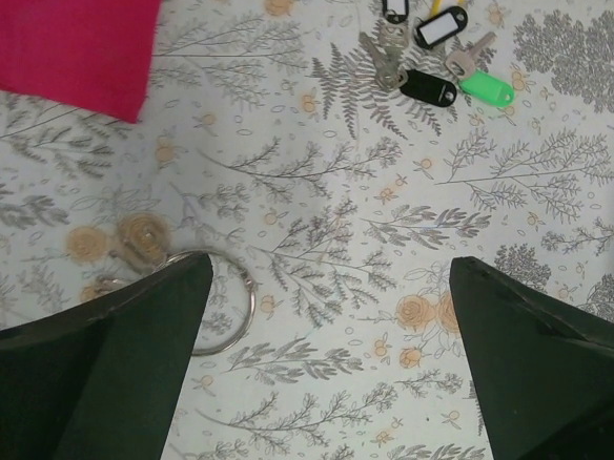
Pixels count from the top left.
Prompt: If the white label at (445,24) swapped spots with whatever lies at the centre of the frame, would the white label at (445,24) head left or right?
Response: left

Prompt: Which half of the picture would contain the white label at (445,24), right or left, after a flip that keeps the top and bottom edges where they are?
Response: left

